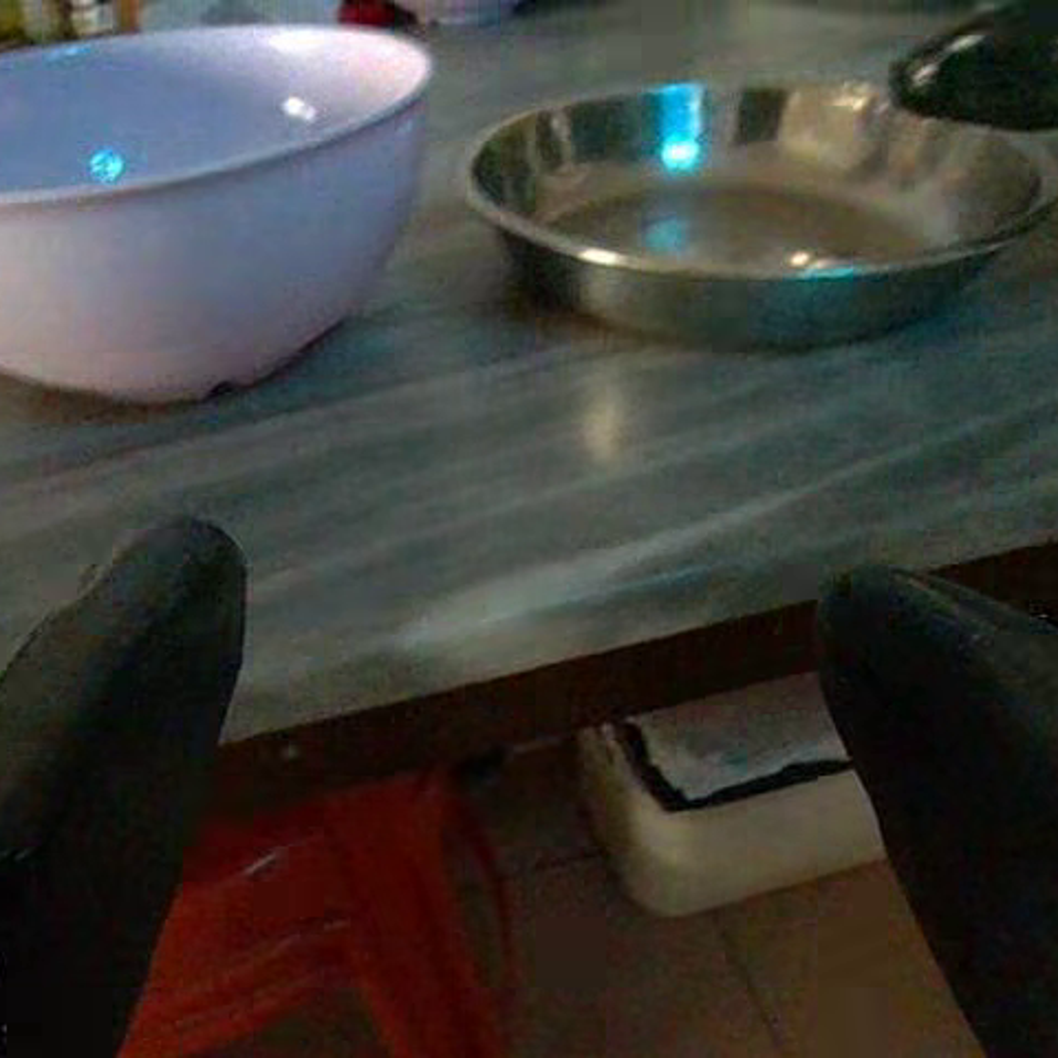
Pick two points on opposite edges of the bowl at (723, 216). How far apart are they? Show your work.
True span ~ 12.8 cm
Edges: (488, 219), (1046, 212)
Span in the image = sqrt((1046 - 488)**2 + (219 - 212)**2) = 558 px
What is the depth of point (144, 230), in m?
0.16
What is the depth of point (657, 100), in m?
0.28
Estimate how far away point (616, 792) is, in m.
0.78
